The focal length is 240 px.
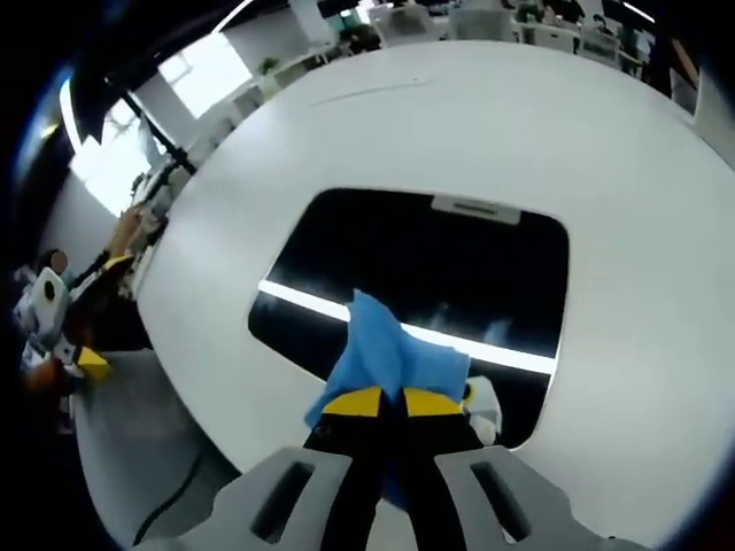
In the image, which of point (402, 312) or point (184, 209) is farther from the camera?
point (184, 209)

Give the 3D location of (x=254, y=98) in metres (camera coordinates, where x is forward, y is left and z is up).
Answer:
(3.178, 2.416, 3.504)

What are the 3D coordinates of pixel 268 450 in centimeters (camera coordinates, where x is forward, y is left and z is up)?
(13.8, 8.6, -13.0)

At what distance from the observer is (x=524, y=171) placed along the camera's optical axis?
0.175m

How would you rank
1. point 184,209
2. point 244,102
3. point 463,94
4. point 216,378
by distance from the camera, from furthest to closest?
point 244,102 → point 184,209 → point 463,94 → point 216,378

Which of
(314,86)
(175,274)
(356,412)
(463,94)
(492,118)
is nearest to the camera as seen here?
(356,412)

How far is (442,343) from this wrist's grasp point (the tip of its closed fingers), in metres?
0.032

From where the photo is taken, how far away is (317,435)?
7.0cm

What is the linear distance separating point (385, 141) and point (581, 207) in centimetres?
22.0

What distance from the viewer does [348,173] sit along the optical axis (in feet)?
0.797

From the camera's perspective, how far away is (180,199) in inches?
20.30

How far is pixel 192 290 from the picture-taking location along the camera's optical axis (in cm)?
25.9

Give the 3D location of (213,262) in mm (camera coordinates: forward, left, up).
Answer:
(265, 222, 25)

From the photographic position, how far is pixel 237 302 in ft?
0.702

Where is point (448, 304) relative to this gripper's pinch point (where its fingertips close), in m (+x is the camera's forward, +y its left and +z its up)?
(0.016, -0.030, 0.041)

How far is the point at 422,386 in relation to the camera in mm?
104

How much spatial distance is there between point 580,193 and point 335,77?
735mm

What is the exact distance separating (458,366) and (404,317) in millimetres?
54

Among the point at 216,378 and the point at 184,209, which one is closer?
the point at 216,378

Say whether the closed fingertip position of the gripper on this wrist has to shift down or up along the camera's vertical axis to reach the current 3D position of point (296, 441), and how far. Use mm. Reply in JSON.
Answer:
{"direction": "down", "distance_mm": 58}

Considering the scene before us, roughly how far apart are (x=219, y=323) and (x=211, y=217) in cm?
22.9

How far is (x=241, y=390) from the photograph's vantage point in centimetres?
16.8

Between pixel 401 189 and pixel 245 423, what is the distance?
0.241 m

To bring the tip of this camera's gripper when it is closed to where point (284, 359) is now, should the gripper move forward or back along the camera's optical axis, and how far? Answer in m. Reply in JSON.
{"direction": "forward", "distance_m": 0.041}

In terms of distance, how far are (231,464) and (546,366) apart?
25.5 cm

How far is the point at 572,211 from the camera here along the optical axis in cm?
14.4

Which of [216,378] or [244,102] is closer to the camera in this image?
[216,378]
